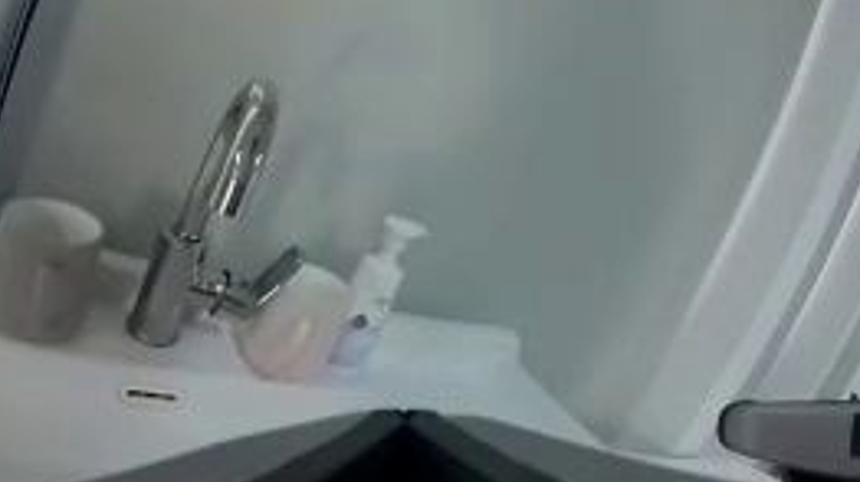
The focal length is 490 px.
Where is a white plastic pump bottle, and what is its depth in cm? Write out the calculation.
Location: (379, 290)
Opposite edges: (341, 362), (403, 221)
Size in the image = sqrt((403 - 341)^2 + (362 - 221)^2) = 154 px
Physical size ≈ 16.5 cm
Distance = focal length * physical size / size in the image = 490 * 16.5 / 154 = 52.5 cm
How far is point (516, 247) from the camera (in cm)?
84.0
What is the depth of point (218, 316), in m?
0.426
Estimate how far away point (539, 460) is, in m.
0.086
